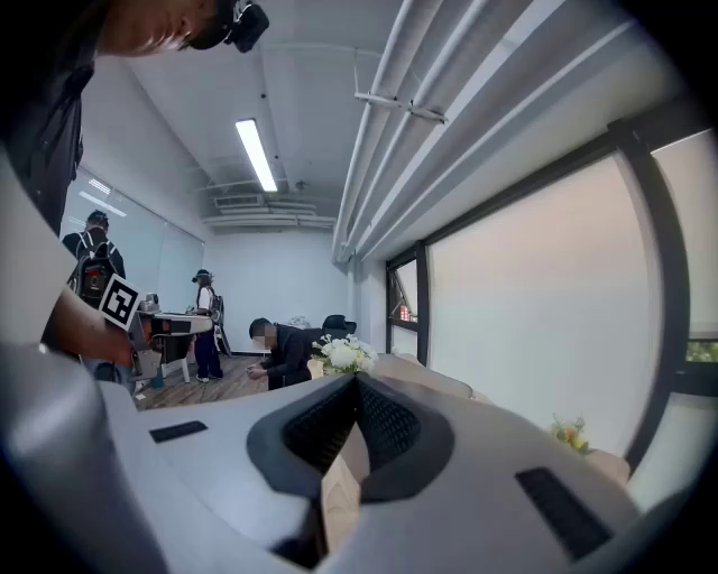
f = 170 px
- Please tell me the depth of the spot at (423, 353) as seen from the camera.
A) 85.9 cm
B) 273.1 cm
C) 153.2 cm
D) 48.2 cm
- C
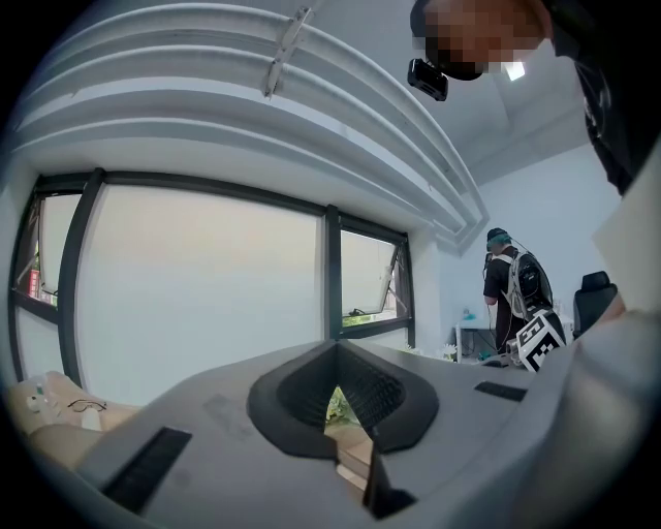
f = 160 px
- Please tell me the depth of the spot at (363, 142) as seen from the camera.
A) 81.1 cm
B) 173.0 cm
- A
